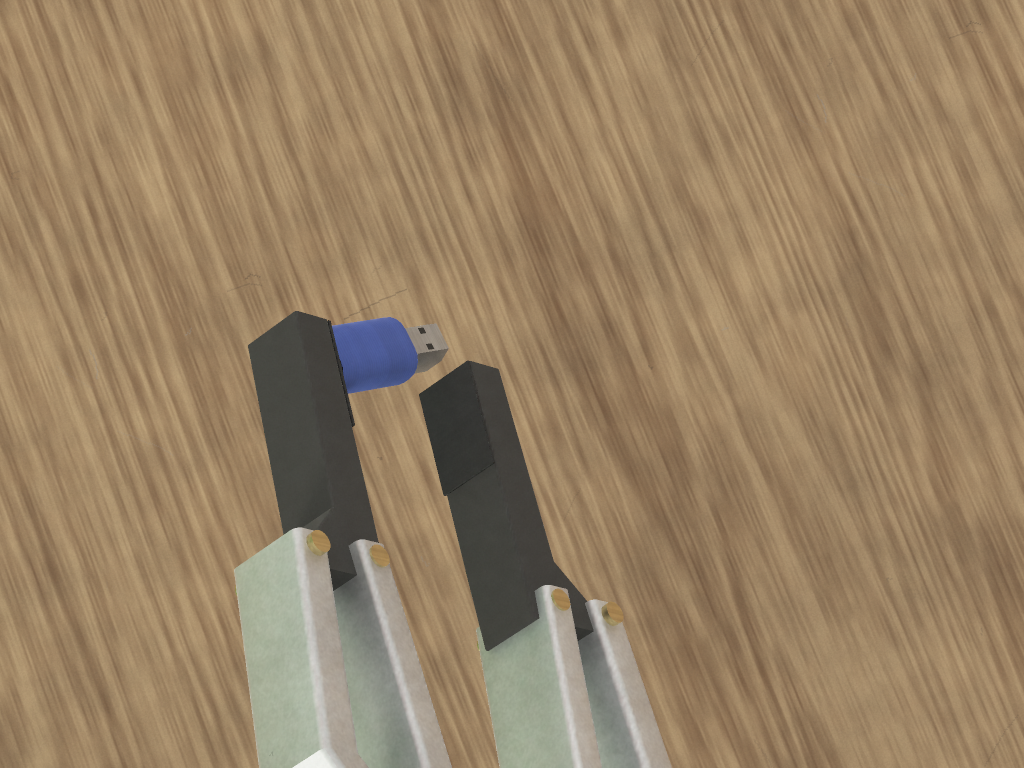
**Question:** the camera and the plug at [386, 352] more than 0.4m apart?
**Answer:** yes

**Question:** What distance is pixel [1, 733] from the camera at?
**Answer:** around 2.18m

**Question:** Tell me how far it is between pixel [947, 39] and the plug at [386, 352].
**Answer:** around 1.44m

